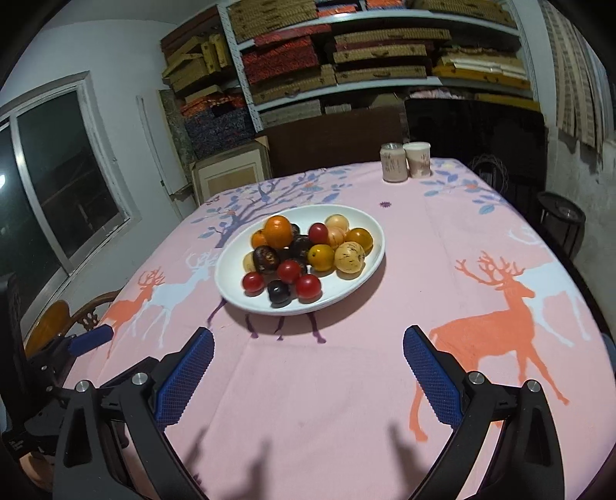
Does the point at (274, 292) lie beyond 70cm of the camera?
Nope
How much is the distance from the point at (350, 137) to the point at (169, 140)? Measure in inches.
50.7in
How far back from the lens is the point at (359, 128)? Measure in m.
1.205m
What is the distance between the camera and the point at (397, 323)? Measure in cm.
24.4cm
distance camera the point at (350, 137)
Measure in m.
1.246m
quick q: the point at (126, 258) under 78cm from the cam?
Nope
